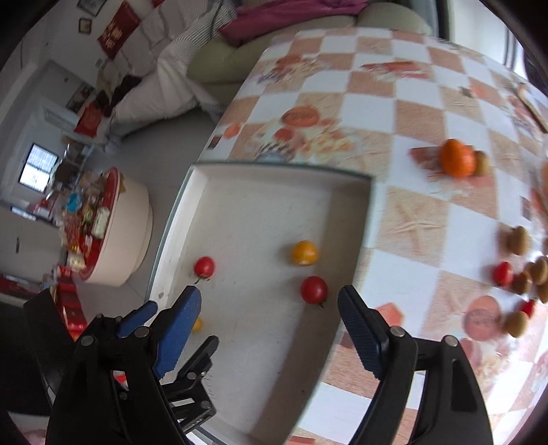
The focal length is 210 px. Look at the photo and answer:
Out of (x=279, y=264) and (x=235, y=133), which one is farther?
(x=235, y=133)

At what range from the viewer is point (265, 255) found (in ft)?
0.664

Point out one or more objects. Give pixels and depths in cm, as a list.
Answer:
- checkered tablecloth (370, 106): 19.8 cm

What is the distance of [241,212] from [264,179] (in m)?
0.044

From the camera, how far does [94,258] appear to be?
0.844 m

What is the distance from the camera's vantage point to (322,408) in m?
0.141

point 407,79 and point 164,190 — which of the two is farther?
point 164,190

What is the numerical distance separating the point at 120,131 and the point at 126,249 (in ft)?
5.485

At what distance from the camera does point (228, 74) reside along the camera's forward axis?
0.646 meters

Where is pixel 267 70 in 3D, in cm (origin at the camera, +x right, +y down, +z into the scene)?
(-0.3, -29.8, 30.0)

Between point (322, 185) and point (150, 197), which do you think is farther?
point (150, 197)

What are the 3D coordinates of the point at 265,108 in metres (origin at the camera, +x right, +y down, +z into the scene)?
(-0.005, -0.181, 0.266)

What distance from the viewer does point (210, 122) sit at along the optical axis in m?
1.272

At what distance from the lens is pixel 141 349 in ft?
0.198

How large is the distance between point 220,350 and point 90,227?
116.3cm

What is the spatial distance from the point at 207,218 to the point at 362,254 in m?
0.179

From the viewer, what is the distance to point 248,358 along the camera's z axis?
0.179m

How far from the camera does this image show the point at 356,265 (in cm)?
16.4
